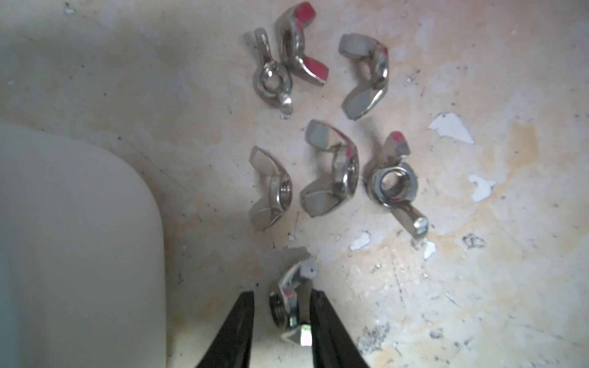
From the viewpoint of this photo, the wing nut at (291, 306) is 0.086 metres away.
